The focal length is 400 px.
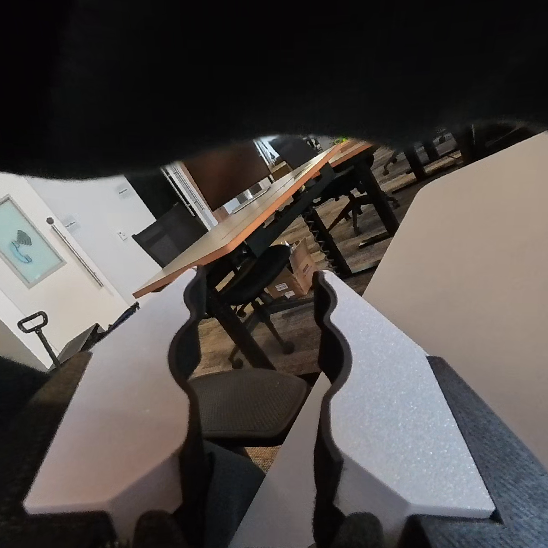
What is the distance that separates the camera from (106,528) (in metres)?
0.06

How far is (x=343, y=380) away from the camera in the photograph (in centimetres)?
8.6

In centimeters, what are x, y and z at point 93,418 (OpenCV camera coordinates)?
(-3.5, 2.8, 7.3)

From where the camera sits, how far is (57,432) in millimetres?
70

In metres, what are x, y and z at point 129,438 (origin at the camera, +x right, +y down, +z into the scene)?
(-0.027, 0.030, 0.069)

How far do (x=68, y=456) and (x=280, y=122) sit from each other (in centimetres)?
6.4

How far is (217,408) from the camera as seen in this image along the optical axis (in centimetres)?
38.8

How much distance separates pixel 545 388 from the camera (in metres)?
0.18

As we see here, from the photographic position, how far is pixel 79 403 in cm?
7.6

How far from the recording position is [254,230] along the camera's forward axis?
1.63 metres

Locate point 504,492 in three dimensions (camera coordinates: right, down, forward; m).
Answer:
(0.037, 0.036, 0.064)

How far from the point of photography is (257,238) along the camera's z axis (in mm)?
1678

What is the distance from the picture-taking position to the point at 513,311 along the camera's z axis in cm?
23.8
